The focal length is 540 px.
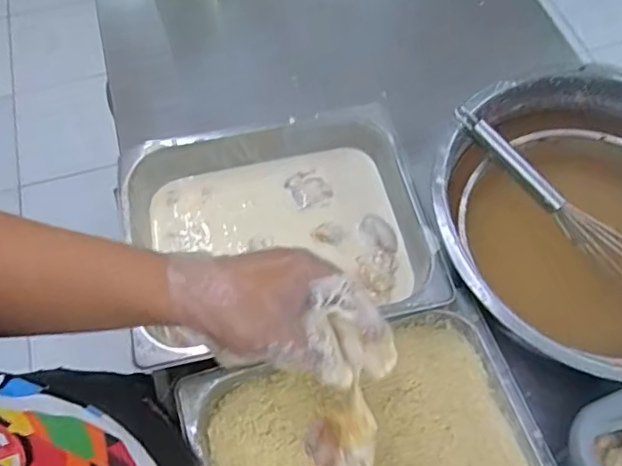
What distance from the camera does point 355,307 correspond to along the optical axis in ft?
1.258

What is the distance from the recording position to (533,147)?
25.02 inches

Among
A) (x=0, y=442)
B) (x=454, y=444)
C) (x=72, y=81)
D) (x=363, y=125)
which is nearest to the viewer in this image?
(x=0, y=442)

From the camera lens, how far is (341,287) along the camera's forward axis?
378 millimetres

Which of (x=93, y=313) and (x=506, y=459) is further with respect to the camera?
(x=506, y=459)

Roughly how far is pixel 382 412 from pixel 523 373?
166mm

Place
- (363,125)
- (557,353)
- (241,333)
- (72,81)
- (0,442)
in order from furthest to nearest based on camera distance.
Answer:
(72,81), (363,125), (557,353), (241,333), (0,442)

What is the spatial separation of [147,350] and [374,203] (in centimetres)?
30.4

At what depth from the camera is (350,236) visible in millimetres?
631

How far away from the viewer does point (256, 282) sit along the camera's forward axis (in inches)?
14.14

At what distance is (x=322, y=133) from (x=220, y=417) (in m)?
0.349

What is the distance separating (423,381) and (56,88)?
5.802 ft

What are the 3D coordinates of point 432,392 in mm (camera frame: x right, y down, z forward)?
(129, 169, 565)

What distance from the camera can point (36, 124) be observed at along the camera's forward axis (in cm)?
187.1

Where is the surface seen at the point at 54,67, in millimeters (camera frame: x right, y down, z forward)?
(-892, -575, 1857)

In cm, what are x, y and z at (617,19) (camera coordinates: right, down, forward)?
(125.6, -87.6, 218.9)

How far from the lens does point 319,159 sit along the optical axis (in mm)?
678

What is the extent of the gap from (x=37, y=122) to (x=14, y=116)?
0.077 metres

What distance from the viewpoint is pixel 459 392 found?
55.8cm

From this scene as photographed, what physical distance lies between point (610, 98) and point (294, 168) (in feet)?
1.290

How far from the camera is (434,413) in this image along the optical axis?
56.0 centimetres

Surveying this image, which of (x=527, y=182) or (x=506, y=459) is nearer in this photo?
(x=506, y=459)
